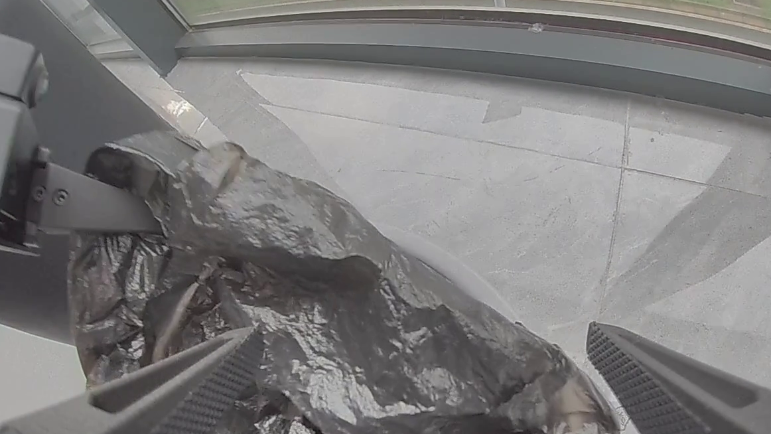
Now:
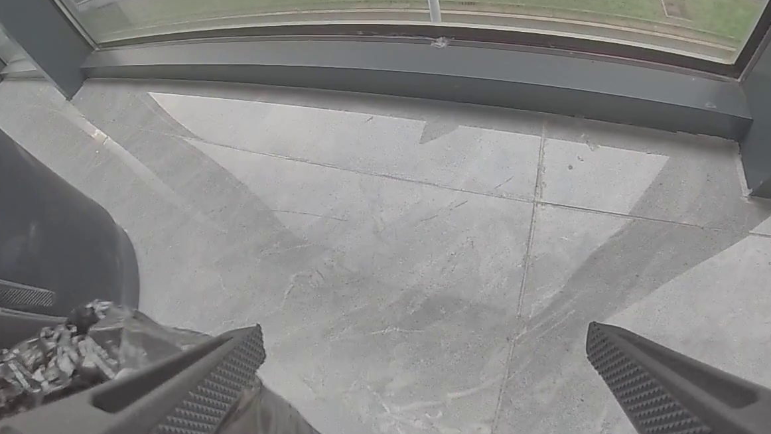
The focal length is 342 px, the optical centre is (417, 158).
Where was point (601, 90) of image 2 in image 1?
[680, 73]
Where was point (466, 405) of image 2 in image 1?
[565, 336]
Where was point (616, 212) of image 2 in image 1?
[692, 180]
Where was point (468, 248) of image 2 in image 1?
[566, 204]
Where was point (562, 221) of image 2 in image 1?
[646, 185]
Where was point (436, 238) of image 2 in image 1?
[538, 195]
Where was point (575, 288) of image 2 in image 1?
[656, 241]
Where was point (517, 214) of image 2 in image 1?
[608, 177]
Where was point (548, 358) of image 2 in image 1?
[633, 298]
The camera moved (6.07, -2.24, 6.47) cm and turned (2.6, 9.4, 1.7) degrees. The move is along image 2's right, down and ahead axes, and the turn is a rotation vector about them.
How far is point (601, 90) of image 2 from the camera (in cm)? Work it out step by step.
Match in image 1: (680, 73)
Lens distortion: too large to triangulate
Depth by eye ~ 35.5 cm
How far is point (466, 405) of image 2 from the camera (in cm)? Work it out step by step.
Match in image 1: (565, 336)
Lens distortion: too large to triangulate
Depth by eye ~ 25.4 cm
